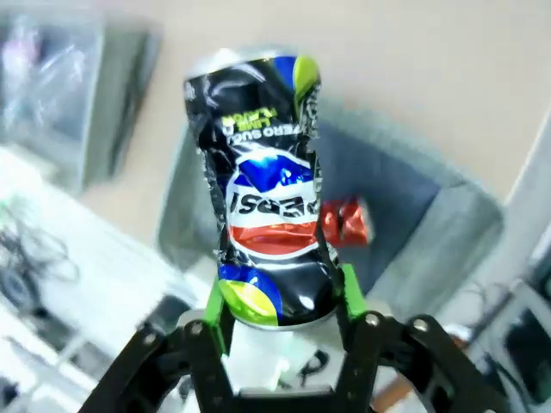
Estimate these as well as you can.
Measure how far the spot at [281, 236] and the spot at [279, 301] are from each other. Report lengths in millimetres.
24 millimetres
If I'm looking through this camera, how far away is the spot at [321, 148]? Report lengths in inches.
10.8 inches
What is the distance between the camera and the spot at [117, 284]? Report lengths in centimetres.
57.4 centimetres
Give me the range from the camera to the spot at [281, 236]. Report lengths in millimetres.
111 millimetres
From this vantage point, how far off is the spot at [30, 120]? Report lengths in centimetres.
35.1 centimetres
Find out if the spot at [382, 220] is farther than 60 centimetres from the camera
no
